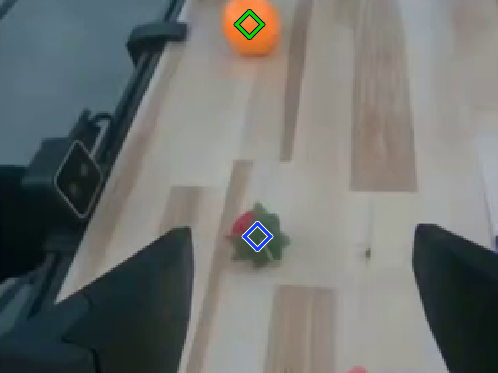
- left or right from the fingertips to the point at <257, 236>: left
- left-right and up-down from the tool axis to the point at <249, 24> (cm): 1.9 left, then 1.5 up
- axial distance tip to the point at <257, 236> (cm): 16.9
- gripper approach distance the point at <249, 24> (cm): 35.6
